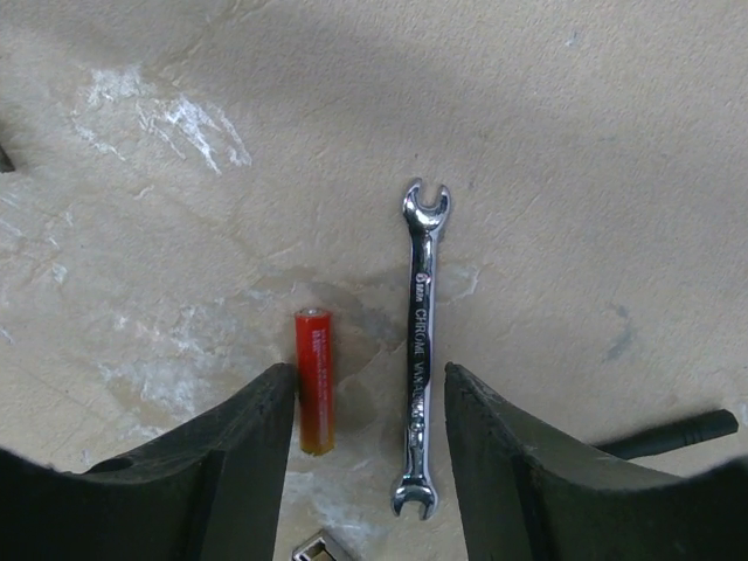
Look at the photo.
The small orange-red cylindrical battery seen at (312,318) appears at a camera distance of fifteen centimetres.
